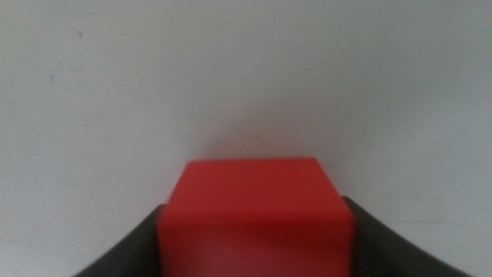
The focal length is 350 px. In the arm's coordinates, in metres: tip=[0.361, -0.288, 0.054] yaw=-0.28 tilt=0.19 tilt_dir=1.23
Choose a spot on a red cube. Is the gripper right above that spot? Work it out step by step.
Red cube: at (256, 215)
Where the gripper would land: (260, 223)
Offset right in the image ≈ -0.001 m
Offset up in the image ≈ 0.011 m
Image right, in the arm's axes = (cos(yaw), sin(yaw)) = (cos(-0.28), sin(-0.28)) = (0.961, -0.276)
Image up, in the arm's axes = (-sin(yaw), cos(yaw)) = (0.276, 0.961)
Move = offset right * image right + offset up * image up = -0.001 * (0.961, -0.276) + 0.011 * (0.276, 0.961) = (0.002, 0.011) m
New position = tip + move = (0.361, -0.288) + (0.002, 0.011) = (0.363, -0.277) m
Distance to move = sqrt(0.002^2 + 0.011^2) = 0.011 m
Lined up (within 0.02 m)? 0.011 < 0.02, so yes
